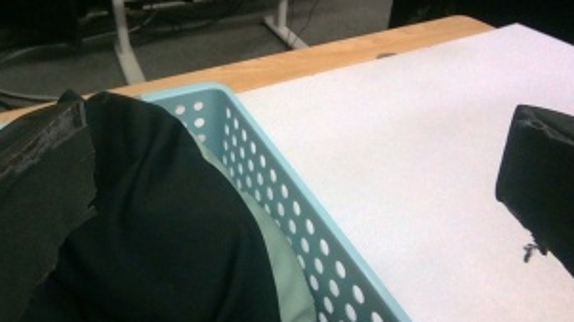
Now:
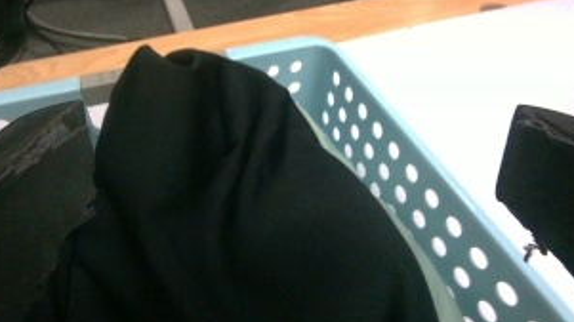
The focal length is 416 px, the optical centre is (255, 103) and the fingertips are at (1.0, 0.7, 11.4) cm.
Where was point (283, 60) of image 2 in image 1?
[187, 100]
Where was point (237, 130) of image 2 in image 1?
[137, 149]
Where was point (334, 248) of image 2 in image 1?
[199, 222]
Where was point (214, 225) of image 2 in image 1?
[115, 212]
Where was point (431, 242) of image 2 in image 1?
[300, 243]
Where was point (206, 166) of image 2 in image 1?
[112, 173]
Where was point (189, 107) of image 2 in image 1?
[100, 130]
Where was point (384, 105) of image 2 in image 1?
[256, 128]
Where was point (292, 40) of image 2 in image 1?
[194, 85]
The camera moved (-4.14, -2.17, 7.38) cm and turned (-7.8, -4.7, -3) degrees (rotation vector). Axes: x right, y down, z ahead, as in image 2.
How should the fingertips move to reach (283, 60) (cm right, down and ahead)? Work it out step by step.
In image 1: (187, 100)
Lens distortion: small
Corrected for the turn = (187, 100) rotated by (7.8, 4.7, 3) degrees = (223, 41)
Shift in x = 223 − 283 = -60 px
Pixels from centre = 223 − 255 = -32 px
Depth = (focal length × move right − pixels from centre × move ahead) ÷ shift = (416 × (-4.14) − (-32) × 7.38) ÷ (-60) = (-1722.24 − (-236.16)) ÷ (-60) = -1486.08 ÷ (-60) = 24.8 cm
Right of the camera = (x − centre x) × depth ÷ focal length = (283 − 255) × 24.8 ÷ 416 = 1.7 cm
Down from the camera = (y − centre y) × depth ÷ focal length = (60 − 103) × 24.8 ÷ 416 = -2.6 cm
From the fingertips = (right, down, depth) − fingertips = (1.7, -2.6, 24.8) − (1.0, 0.7, 11.4) = (0.7, -3.3, 13.4) cm
If I closed now, would that point be between the fingertips? no
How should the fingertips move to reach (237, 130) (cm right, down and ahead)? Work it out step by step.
In image 1: (137, 149)
Lens distortion: small
Corrected for the turn = (137, 149) rotated by (7.8, 4.7, 3) degrees = (173, 87)
Shift in x = 173 − 237 = -64 px
Pixels from centre = 173 − 255 = -82 px
Depth = (focal length × move right − pixels from centre × move ahead) ÷ shift = (416 × (-4.14) − (-82) × 7.38) ÷ (-64) = (-1722.24 − (-605.16)) ÷ (-64) = -1117.08 ÷ (-64) = 17.5 cm
Right of the camera = (x − centre x) × depth ÷ focal length = (237 − 255) × 17.5 ÷ 416 = -0.8 cm
Down from the camera = (y − centre y) × depth ÷ focal length = (130 − 103) × 17.5 ÷ 416 = 1.1 cm
From the fingertips = (right, down, depth) − fingertips = (-0.8, 1.1, 17.5) − (1.0, 0.7, 11.4) = (-1.8, 0.4, 6.1) cm
If I closed now, would that point be between the fingertips? no
